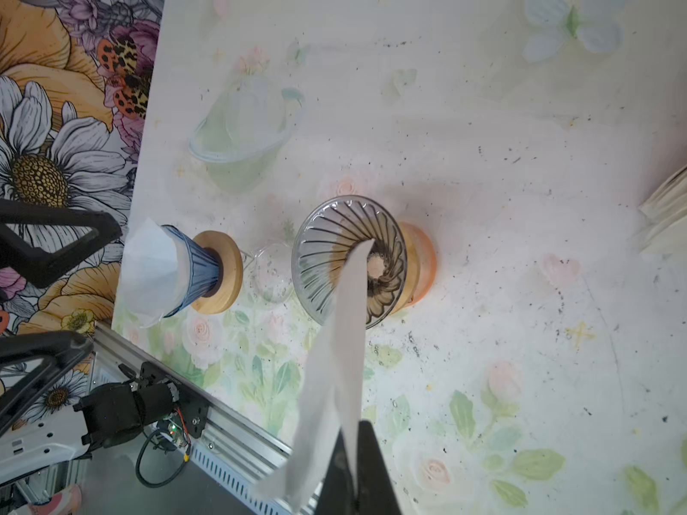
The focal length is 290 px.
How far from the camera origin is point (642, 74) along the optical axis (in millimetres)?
284

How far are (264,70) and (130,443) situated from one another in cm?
76.2

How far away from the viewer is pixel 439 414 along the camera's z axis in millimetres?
348

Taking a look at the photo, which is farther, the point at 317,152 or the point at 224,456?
the point at 224,456

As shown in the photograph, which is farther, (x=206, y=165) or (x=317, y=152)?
(x=206, y=165)

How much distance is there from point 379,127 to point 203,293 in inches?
12.16

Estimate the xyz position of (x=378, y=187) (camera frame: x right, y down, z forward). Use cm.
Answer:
(4.9, -9.0, 40.6)

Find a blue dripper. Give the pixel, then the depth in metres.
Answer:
[194,271], 0.310 metres

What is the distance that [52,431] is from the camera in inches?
15.55

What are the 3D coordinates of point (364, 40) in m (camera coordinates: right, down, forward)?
(0.031, -0.293, 0.433)

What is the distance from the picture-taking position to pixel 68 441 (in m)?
0.397

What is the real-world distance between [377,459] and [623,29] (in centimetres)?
44.5

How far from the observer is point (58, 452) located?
38.6 centimetres

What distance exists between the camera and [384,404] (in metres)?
0.380

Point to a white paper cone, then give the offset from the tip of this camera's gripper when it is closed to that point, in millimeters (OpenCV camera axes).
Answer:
(148, 271), offset (-233, -39, 259)

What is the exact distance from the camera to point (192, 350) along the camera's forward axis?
0.561 meters

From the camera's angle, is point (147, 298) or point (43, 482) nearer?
point (147, 298)

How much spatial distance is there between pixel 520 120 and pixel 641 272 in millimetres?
193

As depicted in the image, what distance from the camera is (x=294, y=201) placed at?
0.471 m
